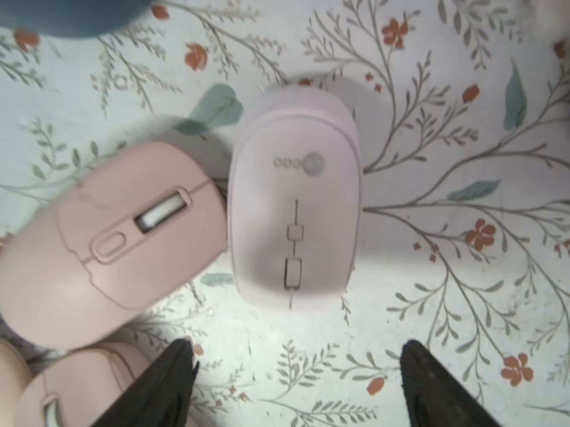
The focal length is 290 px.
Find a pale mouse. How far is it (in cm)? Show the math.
Position in the image: (294, 197)
Endpoints: (227, 197), (360, 199)
Span in the image = √((360 - 227)² + (199 - 197)²) = 133 px
Actual span ≈ 5.7 cm
Depth = focal length · actual span / span in the image = 290 · 5.7 / 133 = 12.4 cm
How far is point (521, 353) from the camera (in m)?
0.16
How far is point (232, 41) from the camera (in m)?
0.14
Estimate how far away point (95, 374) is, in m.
0.13
